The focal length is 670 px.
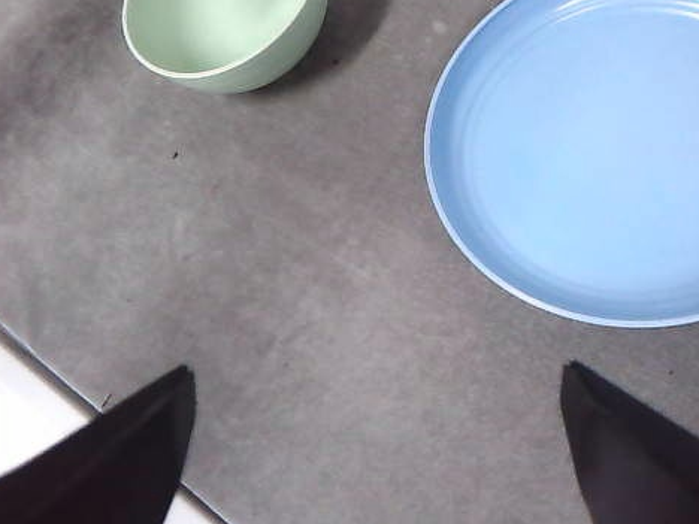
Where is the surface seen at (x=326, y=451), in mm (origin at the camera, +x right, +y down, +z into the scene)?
(-12, 96, 349)

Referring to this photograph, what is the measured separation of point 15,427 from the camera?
423 millimetres

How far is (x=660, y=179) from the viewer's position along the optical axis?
0.327m

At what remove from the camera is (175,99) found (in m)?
0.464

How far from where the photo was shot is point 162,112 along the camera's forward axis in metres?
0.464

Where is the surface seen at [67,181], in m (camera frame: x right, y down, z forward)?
(-0.195, -0.056, 0.475)

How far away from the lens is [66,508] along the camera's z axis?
0.277 feet

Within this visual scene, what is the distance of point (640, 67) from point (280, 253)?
0.223 metres

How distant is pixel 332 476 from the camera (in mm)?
344

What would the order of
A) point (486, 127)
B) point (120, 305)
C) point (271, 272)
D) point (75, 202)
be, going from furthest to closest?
point (75, 202), point (120, 305), point (271, 272), point (486, 127)

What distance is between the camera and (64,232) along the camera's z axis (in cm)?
46.0

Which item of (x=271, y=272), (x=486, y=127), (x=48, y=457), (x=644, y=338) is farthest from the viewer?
(x=271, y=272)

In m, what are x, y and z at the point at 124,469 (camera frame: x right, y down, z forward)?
(-0.031, 0.029, 0.098)

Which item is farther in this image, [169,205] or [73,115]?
[73,115]

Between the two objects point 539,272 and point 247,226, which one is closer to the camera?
point 539,272

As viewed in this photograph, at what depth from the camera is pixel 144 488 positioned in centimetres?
10.4

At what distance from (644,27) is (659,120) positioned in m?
0.057

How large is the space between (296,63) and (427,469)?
263 mm

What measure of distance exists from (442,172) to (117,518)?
280mm

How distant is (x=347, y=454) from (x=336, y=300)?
0.264ft

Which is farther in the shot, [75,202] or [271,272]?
[75,202]

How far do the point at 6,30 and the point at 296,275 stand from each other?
1.169 ft

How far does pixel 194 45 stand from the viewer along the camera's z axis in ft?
1.469
